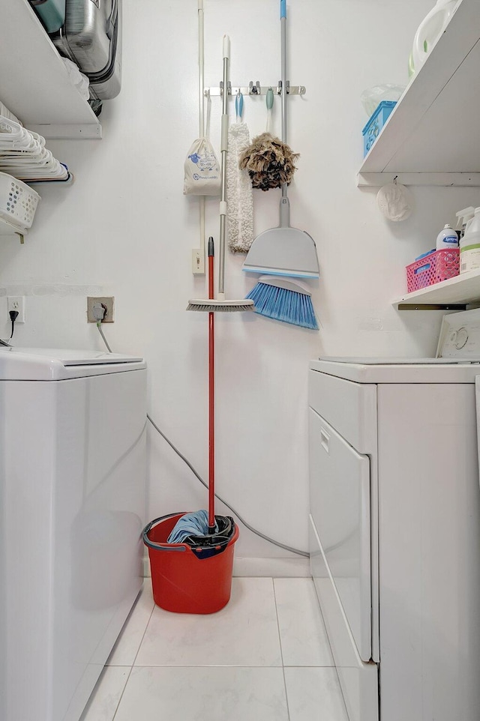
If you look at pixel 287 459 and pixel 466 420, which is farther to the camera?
pixel 287 459

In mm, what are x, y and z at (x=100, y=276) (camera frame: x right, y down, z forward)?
(-515, -313, 1458)

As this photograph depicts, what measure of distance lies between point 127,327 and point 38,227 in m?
0.49

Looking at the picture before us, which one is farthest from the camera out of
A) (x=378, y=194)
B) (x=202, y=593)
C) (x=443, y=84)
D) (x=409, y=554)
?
(x=378, y=194)

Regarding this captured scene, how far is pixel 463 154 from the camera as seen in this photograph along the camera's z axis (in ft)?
4.26

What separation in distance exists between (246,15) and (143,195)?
762 millimetres

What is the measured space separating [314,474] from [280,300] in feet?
2.01

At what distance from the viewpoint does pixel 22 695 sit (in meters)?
0.69

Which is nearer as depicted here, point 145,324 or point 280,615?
point 280,615

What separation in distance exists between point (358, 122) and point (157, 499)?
5.18 ft

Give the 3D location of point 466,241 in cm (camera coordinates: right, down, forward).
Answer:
(60, -32, 105)

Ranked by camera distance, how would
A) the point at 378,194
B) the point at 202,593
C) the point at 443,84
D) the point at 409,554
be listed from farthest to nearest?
1. the point at 378,194
2. the point at 202,593
3. the point at 443,84
4. the point at 409,554

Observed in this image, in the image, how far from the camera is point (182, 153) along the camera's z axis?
57.4 inches

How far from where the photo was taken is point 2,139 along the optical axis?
3.67 feet

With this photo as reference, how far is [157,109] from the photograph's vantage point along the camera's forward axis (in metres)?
1.46

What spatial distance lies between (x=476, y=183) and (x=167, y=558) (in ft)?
5.45

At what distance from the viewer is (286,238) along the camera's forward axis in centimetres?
140

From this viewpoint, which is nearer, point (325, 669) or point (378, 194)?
point (325, 669)

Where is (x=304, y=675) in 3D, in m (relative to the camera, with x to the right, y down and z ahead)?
(0.16, 0.80, 1.00)

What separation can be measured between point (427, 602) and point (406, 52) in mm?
1763

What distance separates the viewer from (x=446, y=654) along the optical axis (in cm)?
73

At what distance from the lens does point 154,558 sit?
4.02ft

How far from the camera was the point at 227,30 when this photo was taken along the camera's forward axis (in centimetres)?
145
